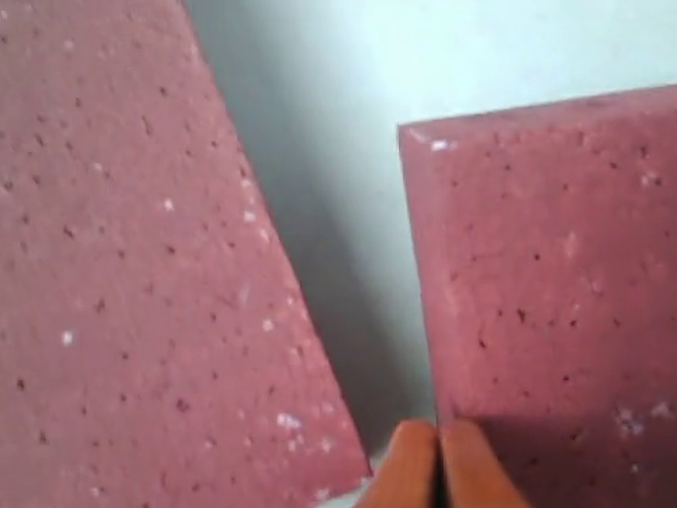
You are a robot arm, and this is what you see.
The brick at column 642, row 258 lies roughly 5.2 cm from the fingertips.
